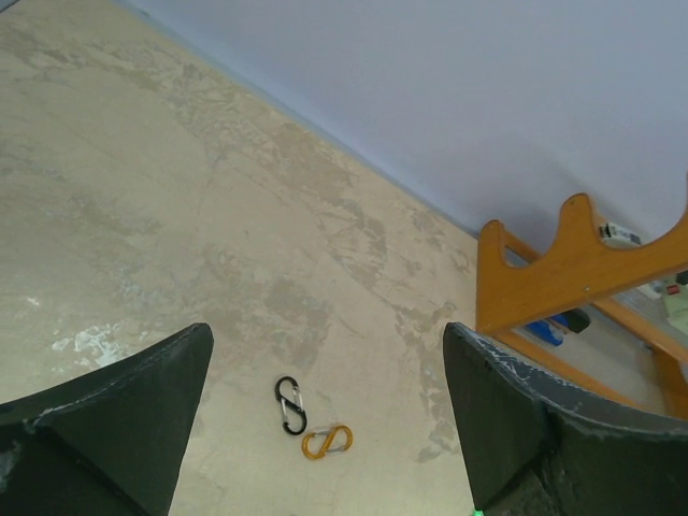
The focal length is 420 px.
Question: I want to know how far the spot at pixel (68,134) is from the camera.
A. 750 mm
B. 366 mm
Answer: B

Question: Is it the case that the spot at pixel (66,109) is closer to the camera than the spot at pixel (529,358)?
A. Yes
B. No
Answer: A

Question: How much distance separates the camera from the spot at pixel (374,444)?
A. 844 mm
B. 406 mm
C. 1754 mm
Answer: B

